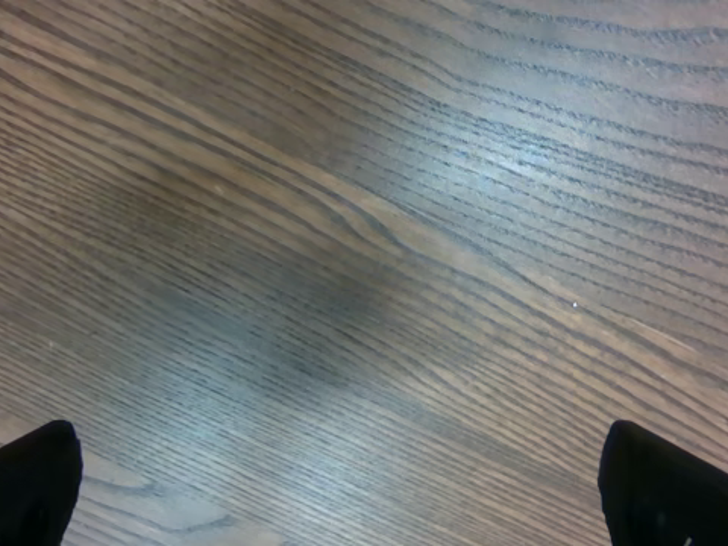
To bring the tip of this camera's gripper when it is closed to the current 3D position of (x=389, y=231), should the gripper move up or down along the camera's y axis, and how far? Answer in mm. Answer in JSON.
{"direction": "up", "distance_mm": 50}

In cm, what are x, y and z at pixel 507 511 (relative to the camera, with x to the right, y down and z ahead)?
(6.5, 10.9, 22.7)

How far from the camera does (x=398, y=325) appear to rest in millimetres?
203

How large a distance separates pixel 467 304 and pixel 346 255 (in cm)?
5.3

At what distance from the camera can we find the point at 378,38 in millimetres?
177

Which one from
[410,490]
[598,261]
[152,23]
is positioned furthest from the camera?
[410,490]

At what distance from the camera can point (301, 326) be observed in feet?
0.663

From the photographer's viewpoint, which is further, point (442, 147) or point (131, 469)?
point (131, 469)

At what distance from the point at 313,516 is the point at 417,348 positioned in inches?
3.76

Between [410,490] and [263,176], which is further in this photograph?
[410,490]

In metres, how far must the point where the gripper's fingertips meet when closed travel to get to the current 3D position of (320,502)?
0.148

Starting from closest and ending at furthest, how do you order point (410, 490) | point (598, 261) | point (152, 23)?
point (152, 23), point (598, 261), point (410, 490)

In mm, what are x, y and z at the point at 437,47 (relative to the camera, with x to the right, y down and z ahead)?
(26, -81, 178)

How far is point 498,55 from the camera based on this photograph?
17.9cm

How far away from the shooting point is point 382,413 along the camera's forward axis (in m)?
0.213

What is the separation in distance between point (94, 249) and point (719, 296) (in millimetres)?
251

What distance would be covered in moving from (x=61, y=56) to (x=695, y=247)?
25.2cm

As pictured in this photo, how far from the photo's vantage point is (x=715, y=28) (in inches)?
7.07

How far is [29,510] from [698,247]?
227mm

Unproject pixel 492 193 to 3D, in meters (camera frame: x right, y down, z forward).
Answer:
(0.048, -0.030, 0.191)

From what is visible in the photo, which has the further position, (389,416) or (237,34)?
(389,416)

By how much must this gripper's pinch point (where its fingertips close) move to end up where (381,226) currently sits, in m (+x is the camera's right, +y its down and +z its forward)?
(0.014, -0.052, 0.098)

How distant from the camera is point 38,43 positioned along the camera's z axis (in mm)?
172

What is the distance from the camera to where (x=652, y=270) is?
201mm

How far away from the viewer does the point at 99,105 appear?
0.178m

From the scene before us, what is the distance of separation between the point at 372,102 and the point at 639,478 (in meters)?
0.145

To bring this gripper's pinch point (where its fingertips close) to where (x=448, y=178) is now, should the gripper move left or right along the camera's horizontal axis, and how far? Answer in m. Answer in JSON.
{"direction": "right", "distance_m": 0.039}
